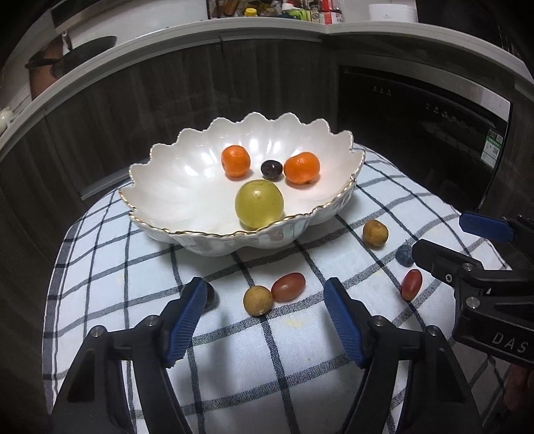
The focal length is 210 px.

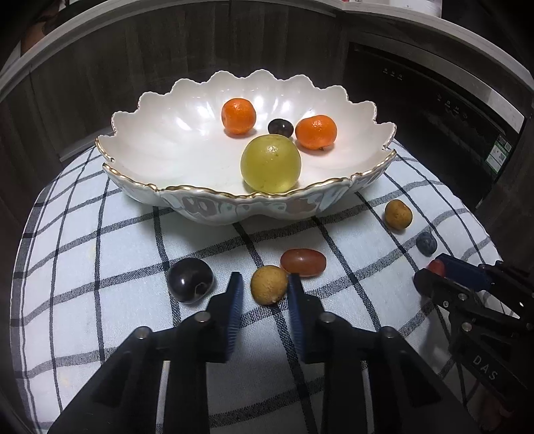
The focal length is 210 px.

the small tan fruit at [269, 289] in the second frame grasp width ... 2.1 cm
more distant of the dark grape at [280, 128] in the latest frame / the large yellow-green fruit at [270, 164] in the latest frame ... the dark grape
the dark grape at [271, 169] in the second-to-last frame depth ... 25.7 cm
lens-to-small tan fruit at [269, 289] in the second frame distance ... 10.8 cm
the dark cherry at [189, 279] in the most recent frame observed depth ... 10.5 cm
